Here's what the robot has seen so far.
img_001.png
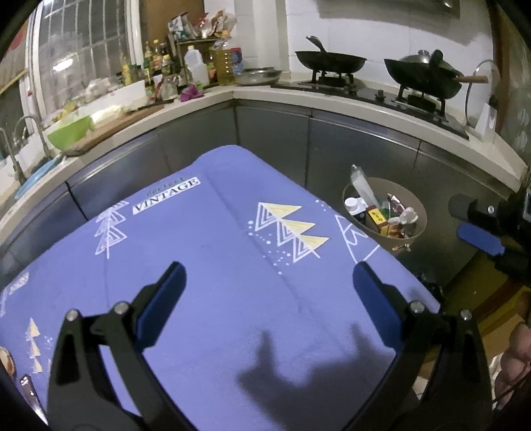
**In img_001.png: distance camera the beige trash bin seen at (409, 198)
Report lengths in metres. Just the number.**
0.432

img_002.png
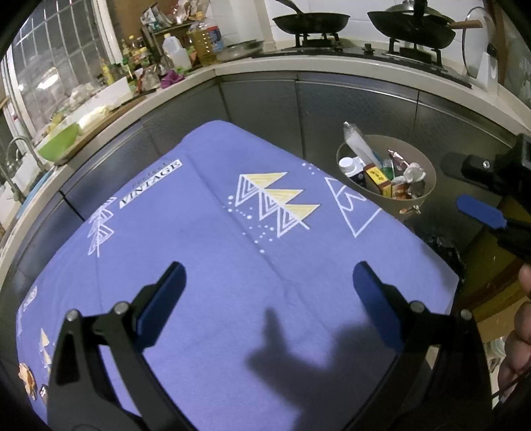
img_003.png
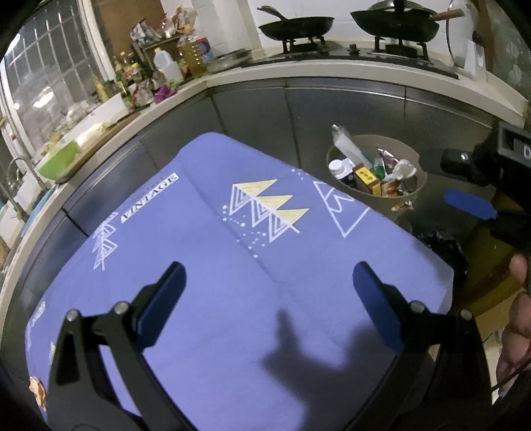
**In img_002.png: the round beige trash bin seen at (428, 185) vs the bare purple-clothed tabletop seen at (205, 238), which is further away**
round beige trash bin

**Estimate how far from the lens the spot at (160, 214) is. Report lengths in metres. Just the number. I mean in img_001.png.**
0.363

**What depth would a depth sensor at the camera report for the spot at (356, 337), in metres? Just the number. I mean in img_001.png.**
0.194

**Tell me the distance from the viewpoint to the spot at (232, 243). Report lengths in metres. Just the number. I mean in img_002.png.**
0.253

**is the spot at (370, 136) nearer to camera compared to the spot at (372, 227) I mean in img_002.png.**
No.

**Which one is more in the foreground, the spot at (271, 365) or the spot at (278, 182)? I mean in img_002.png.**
spot at (271, 365)

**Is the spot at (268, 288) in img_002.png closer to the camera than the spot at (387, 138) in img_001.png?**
Yes.

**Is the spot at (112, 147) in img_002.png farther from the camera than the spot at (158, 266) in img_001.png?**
Yes.

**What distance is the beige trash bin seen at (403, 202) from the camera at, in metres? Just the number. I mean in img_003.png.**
0.298

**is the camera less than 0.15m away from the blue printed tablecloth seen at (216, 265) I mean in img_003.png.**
No.

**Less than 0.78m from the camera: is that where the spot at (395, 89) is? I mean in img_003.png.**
Yes.

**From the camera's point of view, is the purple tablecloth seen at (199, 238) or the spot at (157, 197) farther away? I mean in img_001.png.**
spot at (157, 197)

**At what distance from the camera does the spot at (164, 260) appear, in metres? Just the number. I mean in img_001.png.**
0.286

